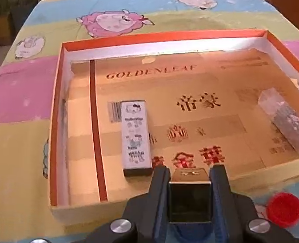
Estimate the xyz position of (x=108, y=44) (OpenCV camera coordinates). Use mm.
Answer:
(-55, -100, 345)

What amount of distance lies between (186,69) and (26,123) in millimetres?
203

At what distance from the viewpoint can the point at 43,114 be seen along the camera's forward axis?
28.4 cm

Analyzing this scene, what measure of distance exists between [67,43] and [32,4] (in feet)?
4.98

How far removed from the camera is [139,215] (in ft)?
0.30

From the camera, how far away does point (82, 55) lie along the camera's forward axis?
1.141 ft

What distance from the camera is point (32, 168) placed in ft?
0.77

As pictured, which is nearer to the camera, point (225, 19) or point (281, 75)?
point (281, 75)

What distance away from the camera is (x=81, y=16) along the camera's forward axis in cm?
47.1

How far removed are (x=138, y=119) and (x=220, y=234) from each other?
0.18 m

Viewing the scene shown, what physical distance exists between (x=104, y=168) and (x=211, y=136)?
0.11 metres

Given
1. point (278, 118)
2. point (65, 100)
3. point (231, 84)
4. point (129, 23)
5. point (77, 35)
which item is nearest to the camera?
point (278, 118)

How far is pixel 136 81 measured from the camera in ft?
1.05

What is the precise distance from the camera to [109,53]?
35.4cm

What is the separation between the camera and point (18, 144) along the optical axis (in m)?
0.25

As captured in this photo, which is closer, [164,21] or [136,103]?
[136,103]

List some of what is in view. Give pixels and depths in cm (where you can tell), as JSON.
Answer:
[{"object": "blue cap", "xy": [192, 235], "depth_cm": 18.8}, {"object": "clear patterned tube", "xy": [292, 124]}, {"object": "small dark square box", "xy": [190, 198], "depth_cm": 11.1}, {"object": "white patterned box", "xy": [135, 137], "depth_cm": 24.5}]

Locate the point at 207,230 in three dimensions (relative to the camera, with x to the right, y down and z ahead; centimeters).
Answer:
(4.1, 8.2, 19.0)
